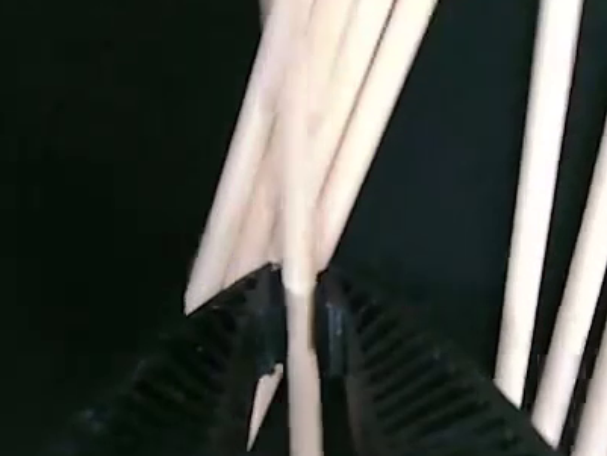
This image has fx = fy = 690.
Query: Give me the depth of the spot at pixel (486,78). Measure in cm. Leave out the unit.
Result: 11.4
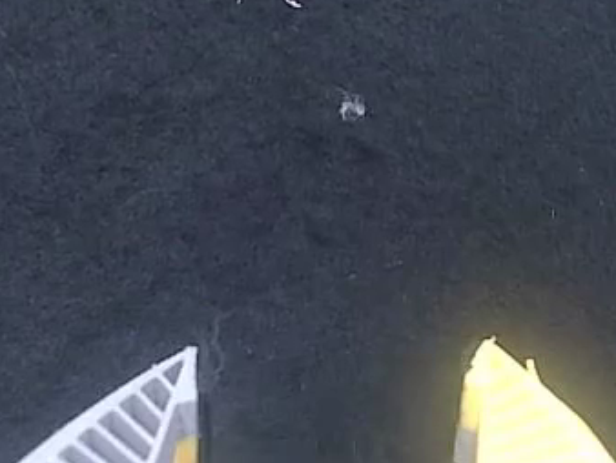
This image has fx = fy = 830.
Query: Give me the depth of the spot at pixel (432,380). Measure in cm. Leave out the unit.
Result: 21.1
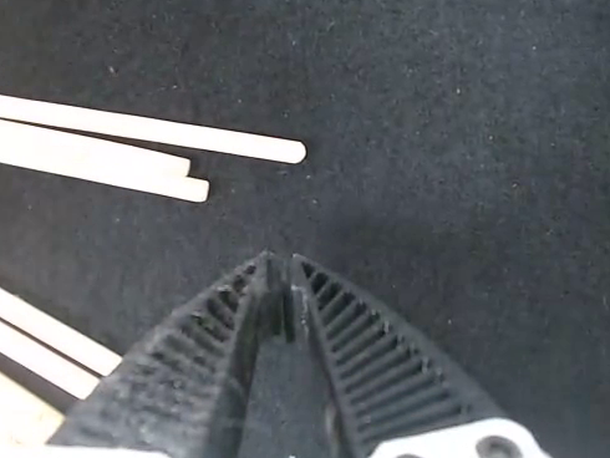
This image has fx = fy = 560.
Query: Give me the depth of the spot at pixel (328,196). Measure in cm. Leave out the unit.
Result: 14.9
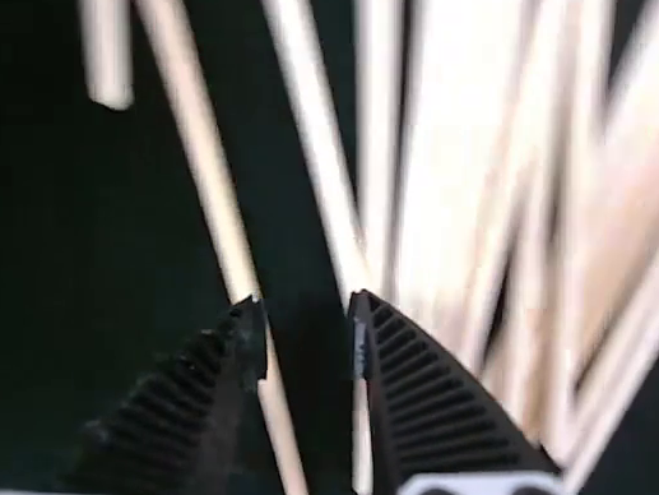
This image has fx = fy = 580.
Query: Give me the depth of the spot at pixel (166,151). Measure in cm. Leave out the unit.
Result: 12.9
